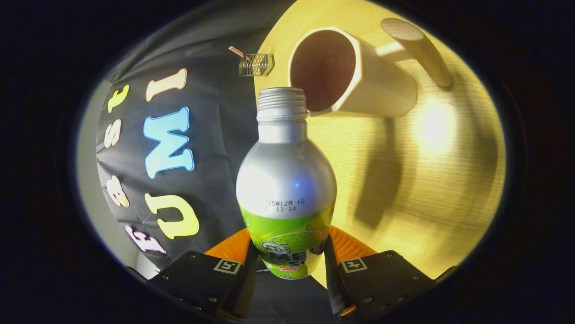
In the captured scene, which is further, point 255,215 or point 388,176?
point 388,176

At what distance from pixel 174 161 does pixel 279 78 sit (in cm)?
58.0

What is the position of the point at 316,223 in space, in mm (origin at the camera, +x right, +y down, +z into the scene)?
(15, 39, 83)

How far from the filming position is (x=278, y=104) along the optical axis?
0.071 meters

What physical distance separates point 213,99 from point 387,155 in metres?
0.712

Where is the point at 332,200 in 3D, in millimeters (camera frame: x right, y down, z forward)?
(25, 23, 86)

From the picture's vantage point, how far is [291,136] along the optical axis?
0.255 ft

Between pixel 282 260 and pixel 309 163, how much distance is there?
9.2 cm

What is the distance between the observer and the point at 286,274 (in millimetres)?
111

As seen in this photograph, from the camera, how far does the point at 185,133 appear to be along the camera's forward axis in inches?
20.36

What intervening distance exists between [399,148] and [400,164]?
0.075 feet

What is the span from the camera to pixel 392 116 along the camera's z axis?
135 millimetres

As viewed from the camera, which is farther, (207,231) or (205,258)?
(207,231)

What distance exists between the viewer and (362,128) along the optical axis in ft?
0.628

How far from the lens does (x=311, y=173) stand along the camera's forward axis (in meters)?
0.076

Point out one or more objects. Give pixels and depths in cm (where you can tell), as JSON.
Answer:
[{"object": "small wire basket", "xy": [256, 64]}, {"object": "bottle", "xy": [286, 180], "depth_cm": 7.2}, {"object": "pale wooden desk", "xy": [431, 180]}, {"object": "white cup", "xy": [359, 74], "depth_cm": 7.1}, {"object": "mug handle", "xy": [415, 47]}]

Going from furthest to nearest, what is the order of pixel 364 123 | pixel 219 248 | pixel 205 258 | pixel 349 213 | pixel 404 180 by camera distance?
pixel 349 213 > pixel 364 123 > pixel 404 180 > pixel 219 248 > pixel 205 258

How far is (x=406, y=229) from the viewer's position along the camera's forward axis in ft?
0.506
